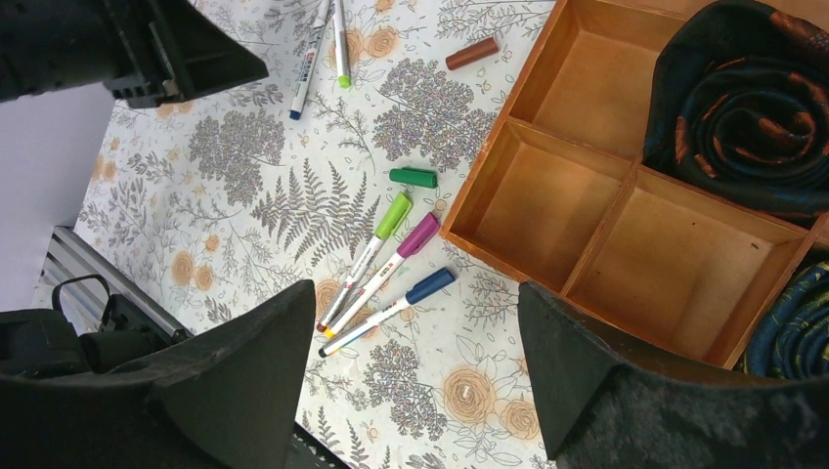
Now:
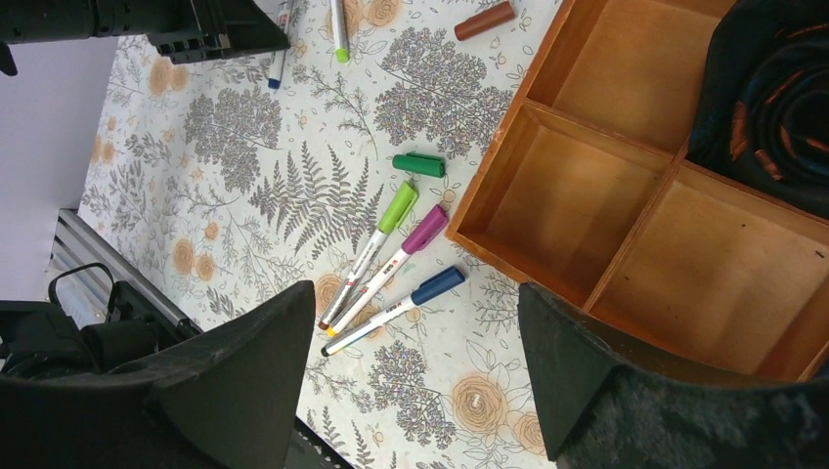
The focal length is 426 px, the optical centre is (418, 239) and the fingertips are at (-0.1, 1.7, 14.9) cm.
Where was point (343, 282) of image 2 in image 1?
[341, 286]
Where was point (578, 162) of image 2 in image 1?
[554, 173]
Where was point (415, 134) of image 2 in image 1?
[410, 151]
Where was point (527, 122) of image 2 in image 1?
[510, 138]
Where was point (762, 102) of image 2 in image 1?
[699, 118]
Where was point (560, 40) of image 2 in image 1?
[537, 69]
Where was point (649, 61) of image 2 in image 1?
[611, 88]
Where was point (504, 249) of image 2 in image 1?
[492, 249]
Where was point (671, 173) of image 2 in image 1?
[630, 177]
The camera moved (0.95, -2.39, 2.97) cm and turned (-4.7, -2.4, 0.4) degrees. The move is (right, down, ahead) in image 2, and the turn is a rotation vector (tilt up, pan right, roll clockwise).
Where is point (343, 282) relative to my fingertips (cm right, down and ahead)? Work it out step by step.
Match in image 1: (341, 286)
Lens distortion: small
With the camera's turn undone = (341, 286) rotated by (4.7, 2.4, -0.4) degrees = (360, 251)
Shift in y = 251 − 282 = -31 px
Pixels from centre = 251 − 239 = 12 px
Depth = (focal length × move down − pixels from centre × move ahead) ÷ shift = (426 × (-2.39) − 12 × 2.97) ÷ (-31) = (-1018.14 − 35.64) ÷ (-31) = -1053.78 ÷ (-31) = 34.0 cm
Right of the camera = (x − centre x) × depth ÷ focal length = (343 − 418) × 34.0 ÷ 426 = -6.0 cm
Down from the camera = (y − centre y) × depth ÷ focal length = (282 − 239) × 34.0 ÷ 426 = 3.4 cm
From the fingertips = (right, down, depth) − fingertips = (-6.0, 3.4, 34.0) − (-0.1, 1.7, 14.9) = (-5.9, 1.7, 19.1) cm
Between the fingers? no
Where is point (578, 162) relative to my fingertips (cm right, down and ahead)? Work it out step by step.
Match in image 1: (554, 173)
Lens distortion: small
With the camera's turn undone = (554, 173) rotated by (4.7, 2.4, -0.4) degrees = (576, 134)
Shift in y = 134 − 162 = -28 px
Pixels from centre = 134 − 239 = -105 px
Depth = (focal length × move down − pixels from centre × move ahead) ÷ shift = (426 × (-2.39) − (-105) × 2.97) ÷ (-28) = (-1018.14 − (-311.85)) ÷ (-28) = -706.29 ÷ (-28) = 25.2 cm
Right of the camera = (x − centre x) × depth ÷ focal length = (578 − 418) × 25.2 ÷ 426 = 9.5 cm
Down from the camera = (y − centre y) × depth ÷ focal length = (162 − 239) × 25.2 ÷ 426 = -4.6 cm
From the fingertips = (right, down, depth) − fingertips = (9.5, -4.6, 25.2) − (-0.1, 1.7, 14.9) = (9.6, -6.3, 10.3) cm
Between the fingers? no
